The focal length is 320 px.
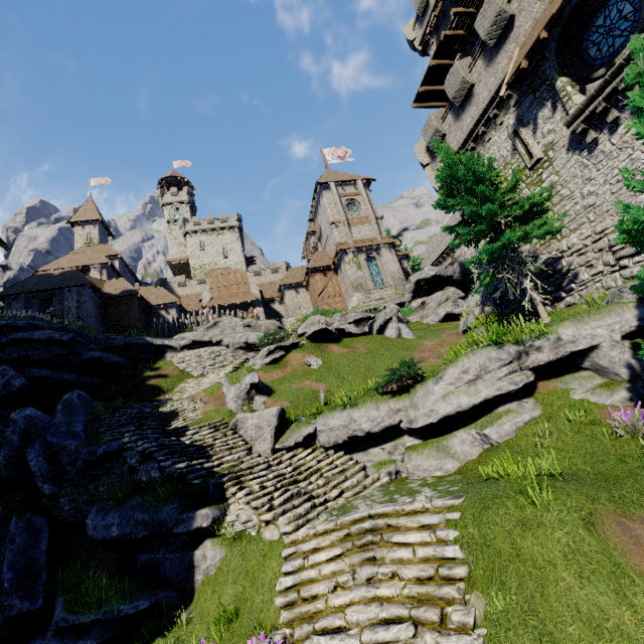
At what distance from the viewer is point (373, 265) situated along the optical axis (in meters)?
34.3

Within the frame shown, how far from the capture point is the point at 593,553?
14.5 feet

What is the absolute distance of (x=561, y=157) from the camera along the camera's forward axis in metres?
14.2

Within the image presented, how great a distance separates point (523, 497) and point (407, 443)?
5.15m

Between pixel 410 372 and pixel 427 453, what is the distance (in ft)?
8.18

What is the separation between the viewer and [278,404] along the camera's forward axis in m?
15.6

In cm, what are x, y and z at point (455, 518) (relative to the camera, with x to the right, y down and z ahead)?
(255, 376, 615)

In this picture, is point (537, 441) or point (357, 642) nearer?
point (357, 642)

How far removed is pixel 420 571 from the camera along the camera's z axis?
5629mm

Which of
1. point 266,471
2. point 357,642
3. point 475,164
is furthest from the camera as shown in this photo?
point 475,164

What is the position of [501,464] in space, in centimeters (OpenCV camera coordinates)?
(382, 303, 685)

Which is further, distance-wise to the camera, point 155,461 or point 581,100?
point 581,100

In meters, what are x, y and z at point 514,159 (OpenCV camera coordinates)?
(9.85, -8.30, 16.45)

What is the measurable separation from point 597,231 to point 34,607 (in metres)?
22.8

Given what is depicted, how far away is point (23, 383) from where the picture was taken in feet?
54.7

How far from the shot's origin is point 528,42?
13867mm

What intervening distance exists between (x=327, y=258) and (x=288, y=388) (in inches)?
931

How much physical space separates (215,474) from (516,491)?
8526 mm

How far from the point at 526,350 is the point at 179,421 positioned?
14.4 metres

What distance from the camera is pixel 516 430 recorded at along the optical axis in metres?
8.38

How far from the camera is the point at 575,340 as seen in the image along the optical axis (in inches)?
344

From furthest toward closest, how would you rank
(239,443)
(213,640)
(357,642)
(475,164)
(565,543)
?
1. (475,164)
2. (239,443)
3. (213,640)
4. (357,642)
5. (565,543)

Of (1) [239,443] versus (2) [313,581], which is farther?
(1) [239,443]
